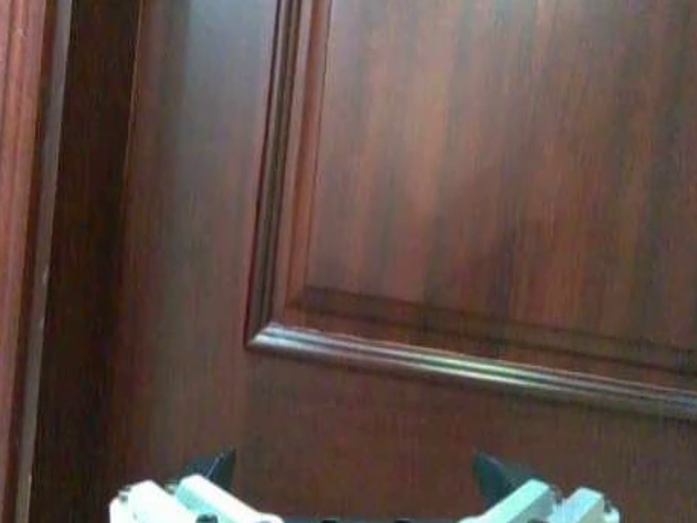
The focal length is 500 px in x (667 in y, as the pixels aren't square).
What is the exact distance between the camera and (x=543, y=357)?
1.412 feet

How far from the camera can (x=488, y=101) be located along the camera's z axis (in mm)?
437

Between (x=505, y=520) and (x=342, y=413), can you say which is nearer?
(x=505, y=520)

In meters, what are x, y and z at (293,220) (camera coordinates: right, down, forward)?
(-0.048, -0.027, 0.430)

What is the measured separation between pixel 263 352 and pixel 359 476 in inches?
4.57

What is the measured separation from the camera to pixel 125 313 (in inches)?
16.36

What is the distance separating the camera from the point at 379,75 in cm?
43.5

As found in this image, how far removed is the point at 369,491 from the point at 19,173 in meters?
0.323

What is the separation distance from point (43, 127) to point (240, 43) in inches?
6.71

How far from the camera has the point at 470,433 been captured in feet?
1.396

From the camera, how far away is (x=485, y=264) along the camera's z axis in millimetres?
432

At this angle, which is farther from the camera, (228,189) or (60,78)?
(228,189)

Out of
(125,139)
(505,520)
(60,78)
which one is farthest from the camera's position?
(125,139)

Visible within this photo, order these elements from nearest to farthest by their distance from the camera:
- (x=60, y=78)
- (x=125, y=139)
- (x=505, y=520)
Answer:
(x=505, y=520), (x=60, y=78), (x=125, y=139)

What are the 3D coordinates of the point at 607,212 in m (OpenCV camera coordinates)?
(0.223, -0.031, 0.436)

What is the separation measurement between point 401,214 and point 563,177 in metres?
0.141

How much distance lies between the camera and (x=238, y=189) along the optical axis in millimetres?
430

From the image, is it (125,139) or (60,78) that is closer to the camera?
(60,78)

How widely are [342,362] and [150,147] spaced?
0.217 meters

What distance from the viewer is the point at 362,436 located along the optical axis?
42.5 centimetres

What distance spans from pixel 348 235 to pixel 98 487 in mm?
265

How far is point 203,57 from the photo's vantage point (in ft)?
1.415

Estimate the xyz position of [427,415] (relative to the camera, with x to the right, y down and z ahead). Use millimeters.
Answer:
(68, 100, 426)
